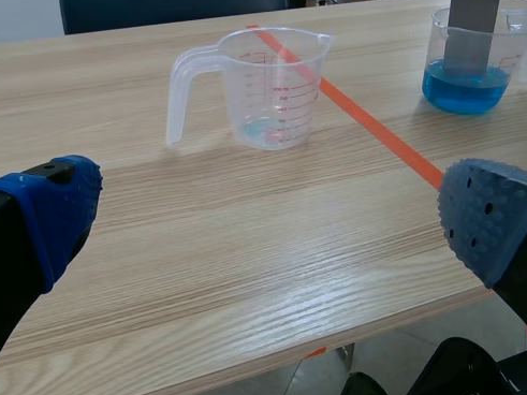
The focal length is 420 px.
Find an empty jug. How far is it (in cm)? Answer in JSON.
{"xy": [269, 90], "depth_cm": 33.2}
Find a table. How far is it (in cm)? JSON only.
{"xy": [152, 273], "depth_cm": 26.5}
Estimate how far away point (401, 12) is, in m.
0.727
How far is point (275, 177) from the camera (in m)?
0.345
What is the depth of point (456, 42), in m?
0.383
